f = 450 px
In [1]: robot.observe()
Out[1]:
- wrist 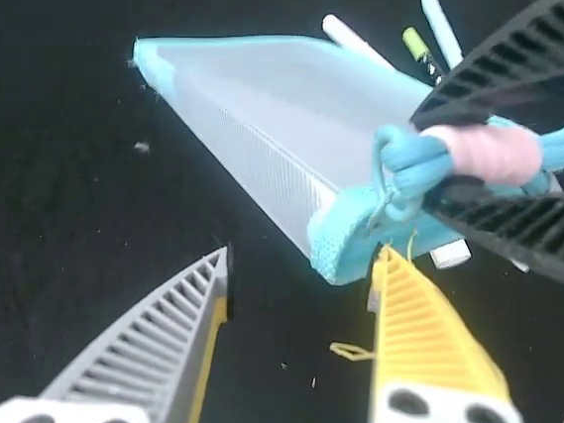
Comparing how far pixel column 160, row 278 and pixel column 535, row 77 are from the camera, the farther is pixel column 160, row 278.
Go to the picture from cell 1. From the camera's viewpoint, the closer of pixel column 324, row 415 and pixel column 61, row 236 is pixel column 324, row 415.
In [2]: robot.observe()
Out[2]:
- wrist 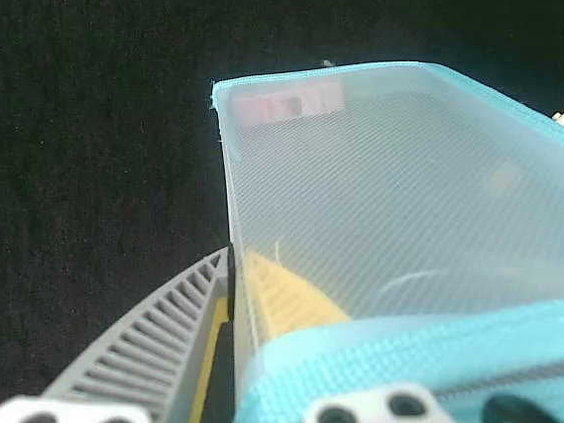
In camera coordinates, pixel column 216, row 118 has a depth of 9.6 inches.
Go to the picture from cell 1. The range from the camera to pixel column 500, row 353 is 9.7 inches.
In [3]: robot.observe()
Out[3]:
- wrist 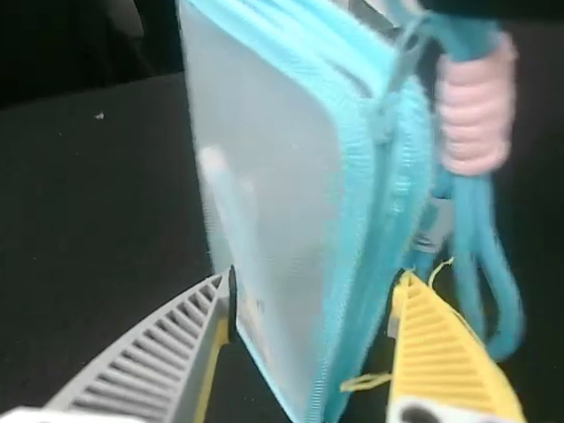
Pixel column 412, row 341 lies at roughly 4.1 inches from the camera.
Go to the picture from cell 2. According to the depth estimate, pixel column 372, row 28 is 9.4 inches from the camera.
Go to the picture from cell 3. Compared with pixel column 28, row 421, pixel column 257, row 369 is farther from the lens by 8.5 inches.
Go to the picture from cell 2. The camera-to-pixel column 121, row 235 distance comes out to 10.0 inches.
